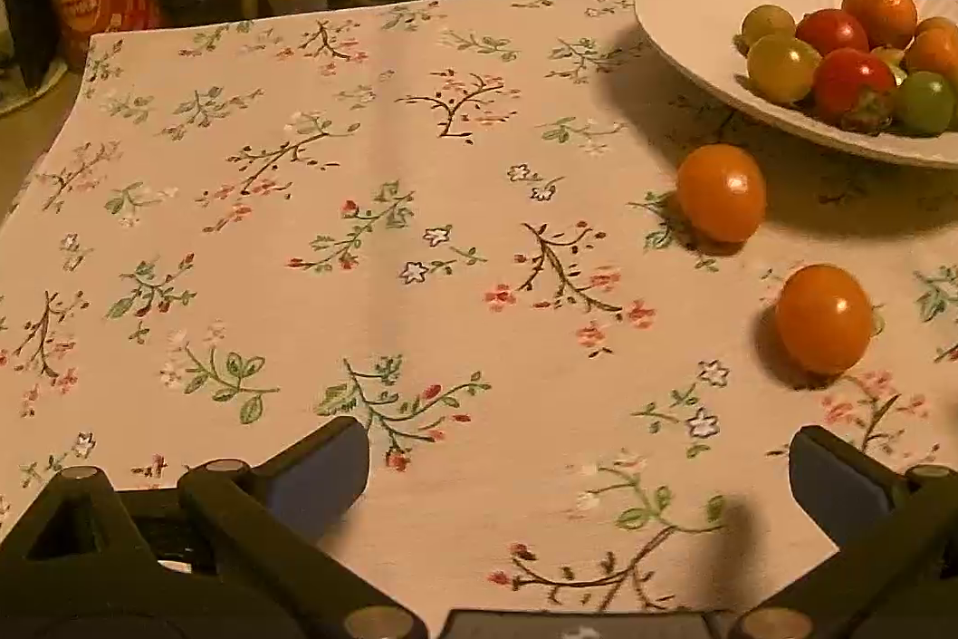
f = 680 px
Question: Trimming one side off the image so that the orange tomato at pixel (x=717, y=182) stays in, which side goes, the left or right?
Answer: left

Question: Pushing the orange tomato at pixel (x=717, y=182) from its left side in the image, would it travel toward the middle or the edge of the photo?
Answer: the edge

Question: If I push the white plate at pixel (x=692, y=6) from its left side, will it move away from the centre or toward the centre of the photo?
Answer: away from the centre

